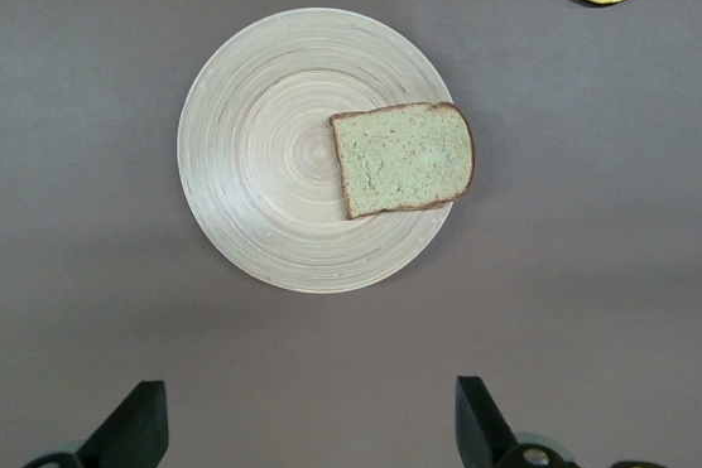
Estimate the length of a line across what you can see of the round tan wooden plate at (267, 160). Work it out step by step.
Actual span: about 30.2 cm
Edges: (314, 8), (314, 293)
Span in the image = 293 - 8 = 285 px
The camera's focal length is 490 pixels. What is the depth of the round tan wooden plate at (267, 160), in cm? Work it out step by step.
Depth = focal length * actual span / span in the image = 490 * 30.2 / 285 = 51.9 cm
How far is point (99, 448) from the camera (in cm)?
11.5
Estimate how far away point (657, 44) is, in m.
0.537
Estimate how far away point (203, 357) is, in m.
0.585
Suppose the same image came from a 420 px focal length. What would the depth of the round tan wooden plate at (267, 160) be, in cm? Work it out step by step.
Depth = focal length * actual span / span in the image = 420 * 30.2 / 285 = 44.5 cm
